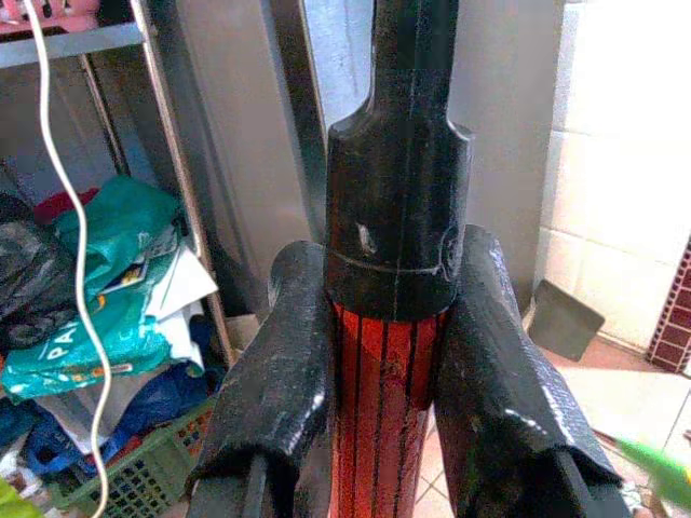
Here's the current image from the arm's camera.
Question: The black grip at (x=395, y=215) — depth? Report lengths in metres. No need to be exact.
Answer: 0.06

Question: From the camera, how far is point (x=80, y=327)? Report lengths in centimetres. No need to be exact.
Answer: 58

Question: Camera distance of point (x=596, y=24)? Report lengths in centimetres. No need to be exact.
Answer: 82

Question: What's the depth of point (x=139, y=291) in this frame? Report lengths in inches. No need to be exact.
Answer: 25

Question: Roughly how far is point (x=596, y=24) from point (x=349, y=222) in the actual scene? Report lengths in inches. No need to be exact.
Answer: 39

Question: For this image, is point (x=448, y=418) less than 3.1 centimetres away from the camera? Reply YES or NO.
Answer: NO.

